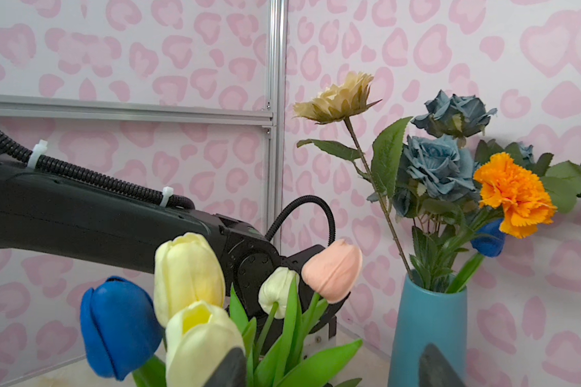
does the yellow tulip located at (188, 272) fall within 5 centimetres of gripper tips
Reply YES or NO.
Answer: NO
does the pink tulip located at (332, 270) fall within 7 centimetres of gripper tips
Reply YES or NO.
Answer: NO
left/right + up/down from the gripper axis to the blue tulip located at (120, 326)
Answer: 10.0 centimetres left, 5.0 centimetres down
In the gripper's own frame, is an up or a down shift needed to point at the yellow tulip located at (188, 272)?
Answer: down
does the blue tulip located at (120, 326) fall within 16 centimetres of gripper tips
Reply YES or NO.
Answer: YES
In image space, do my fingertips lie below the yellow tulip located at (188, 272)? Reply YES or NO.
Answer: YES
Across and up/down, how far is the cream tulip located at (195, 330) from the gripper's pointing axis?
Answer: 5.4 centimetres left, 3.2 centimetres down
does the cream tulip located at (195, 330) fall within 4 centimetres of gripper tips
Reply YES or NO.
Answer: NO
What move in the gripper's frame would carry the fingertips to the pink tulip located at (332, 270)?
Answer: 0.3 centimetres right, 8.3 centimetres down, 12.7 centimetres forward
